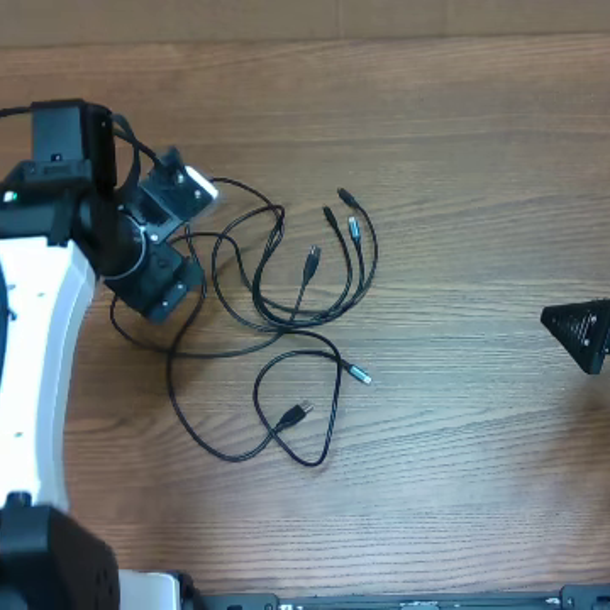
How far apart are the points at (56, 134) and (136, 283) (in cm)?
16.0
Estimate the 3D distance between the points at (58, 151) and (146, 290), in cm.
15.7
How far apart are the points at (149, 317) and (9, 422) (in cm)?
28.0
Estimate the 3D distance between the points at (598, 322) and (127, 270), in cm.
40.5
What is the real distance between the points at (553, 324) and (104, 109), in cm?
42.5
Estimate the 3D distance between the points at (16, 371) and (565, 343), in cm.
45.4
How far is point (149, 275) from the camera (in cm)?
68.6
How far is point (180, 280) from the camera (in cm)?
70.6
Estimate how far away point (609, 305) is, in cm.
65.1
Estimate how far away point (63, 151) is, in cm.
56.8
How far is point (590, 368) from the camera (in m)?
0.661
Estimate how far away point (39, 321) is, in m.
0.464
